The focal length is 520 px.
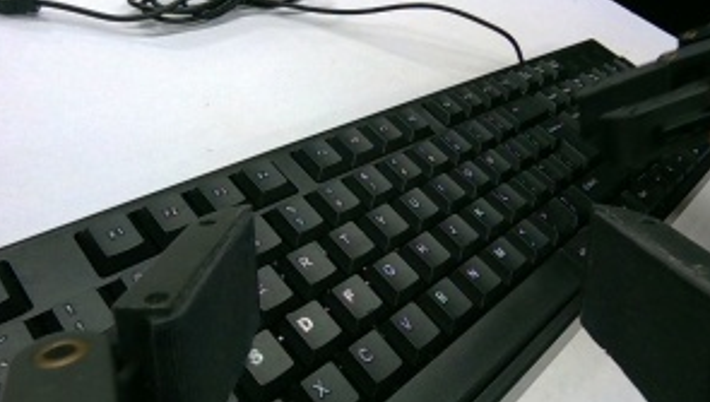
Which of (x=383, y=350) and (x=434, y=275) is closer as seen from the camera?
(x=383, y=350)

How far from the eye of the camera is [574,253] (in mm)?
219

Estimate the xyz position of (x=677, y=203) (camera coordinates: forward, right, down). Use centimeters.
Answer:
(27.7, 17.7, 0.1)

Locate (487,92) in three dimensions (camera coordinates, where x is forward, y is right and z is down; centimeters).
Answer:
(29.0, 7.4, -6.1)

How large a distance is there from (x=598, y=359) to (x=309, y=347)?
125 millimetres

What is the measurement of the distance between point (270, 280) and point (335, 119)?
12.7 centimetres

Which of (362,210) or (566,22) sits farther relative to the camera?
(566,22)

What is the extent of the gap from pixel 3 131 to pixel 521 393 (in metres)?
0.226

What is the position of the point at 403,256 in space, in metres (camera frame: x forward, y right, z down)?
(0.195, 0.018, 0.021)

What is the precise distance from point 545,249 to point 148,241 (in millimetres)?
154

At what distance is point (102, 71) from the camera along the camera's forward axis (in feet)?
0.843

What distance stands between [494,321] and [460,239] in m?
0.035

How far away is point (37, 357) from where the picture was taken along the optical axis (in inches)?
2.64

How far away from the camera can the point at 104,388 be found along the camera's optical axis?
0.201ft

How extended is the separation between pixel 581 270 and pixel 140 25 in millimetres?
259

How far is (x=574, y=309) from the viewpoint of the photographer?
0.202 m

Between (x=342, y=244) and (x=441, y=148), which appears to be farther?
(x=441, y=148)

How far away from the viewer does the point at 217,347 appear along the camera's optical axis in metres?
0.084

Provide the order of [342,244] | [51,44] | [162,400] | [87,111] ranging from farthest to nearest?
[51,44]
[87,111]
[342,244]
[162,400]

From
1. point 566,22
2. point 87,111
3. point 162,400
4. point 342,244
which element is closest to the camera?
point 162,400

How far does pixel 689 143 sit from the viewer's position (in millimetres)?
201

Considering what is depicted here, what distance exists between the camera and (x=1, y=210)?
0.190m

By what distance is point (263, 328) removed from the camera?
6.45 inches
